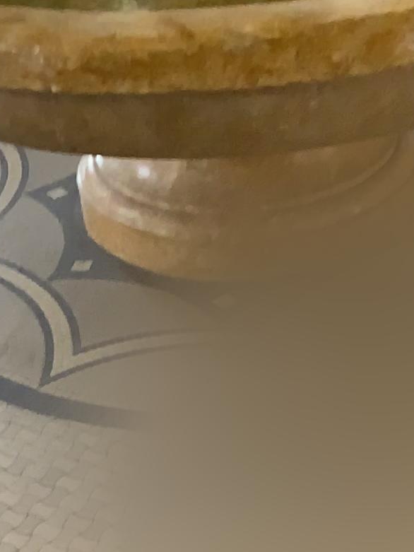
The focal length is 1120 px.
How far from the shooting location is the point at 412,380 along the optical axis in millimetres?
2271

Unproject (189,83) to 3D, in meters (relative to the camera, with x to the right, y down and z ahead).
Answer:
(-0.03, -0.31, 1.81)

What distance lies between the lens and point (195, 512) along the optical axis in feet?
6.61

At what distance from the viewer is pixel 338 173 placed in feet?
8.71

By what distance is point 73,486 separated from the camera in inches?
82.8

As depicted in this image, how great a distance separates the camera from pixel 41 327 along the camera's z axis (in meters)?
2.55

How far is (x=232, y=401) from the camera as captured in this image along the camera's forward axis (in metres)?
2.27

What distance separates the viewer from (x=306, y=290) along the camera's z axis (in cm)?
261

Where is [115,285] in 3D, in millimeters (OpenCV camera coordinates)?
(-217, 22, 2684)

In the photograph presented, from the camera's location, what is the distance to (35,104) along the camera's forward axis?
1.95 m

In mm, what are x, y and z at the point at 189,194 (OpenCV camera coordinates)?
(-40, -189, 2643)

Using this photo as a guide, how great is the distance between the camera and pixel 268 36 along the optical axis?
1.77 metres
